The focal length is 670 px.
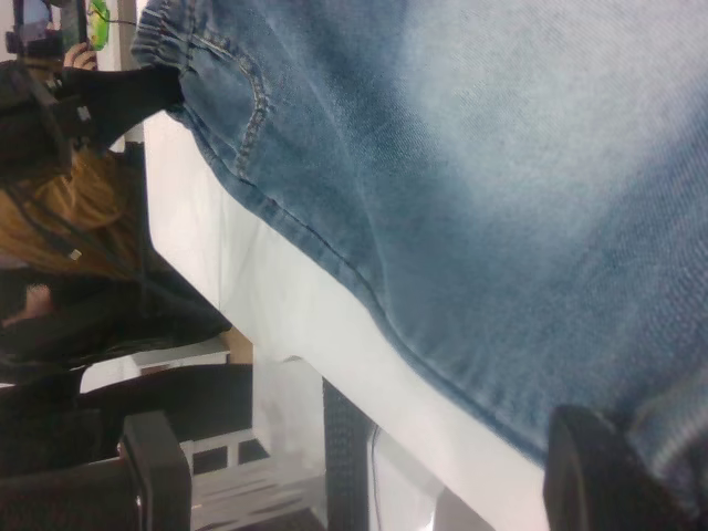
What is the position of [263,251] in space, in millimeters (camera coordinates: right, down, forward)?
(-63, -15, 501)

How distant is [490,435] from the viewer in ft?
0.950

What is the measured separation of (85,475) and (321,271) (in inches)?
8.88

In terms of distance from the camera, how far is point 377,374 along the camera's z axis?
0.367 meters

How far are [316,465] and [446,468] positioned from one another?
1.073 m

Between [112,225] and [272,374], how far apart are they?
65.6cm

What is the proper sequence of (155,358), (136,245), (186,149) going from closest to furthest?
(186,149)
(136,245)
(155,358)

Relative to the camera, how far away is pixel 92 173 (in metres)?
1.671

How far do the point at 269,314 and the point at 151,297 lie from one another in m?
1.672

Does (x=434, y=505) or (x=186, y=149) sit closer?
(x=186, y=149)

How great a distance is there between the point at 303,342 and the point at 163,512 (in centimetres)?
14.4

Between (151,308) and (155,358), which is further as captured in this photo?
(155,358)

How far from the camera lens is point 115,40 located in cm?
148.4

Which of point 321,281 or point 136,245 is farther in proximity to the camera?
point 136,245

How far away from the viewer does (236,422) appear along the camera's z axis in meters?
1.689

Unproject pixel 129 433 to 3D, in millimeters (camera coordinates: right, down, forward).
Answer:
(-160, 119, 498)

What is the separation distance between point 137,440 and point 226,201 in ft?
0.669

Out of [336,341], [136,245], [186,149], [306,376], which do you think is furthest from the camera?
[136,245]

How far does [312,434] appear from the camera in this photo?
4.442 feet

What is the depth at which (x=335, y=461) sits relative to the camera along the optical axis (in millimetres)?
1255

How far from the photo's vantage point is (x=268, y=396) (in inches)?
61.03

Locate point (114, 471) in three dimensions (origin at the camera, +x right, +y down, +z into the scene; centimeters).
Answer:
(-16.4, 14.1, 47.7)

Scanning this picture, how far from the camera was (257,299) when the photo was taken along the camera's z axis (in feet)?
1.711
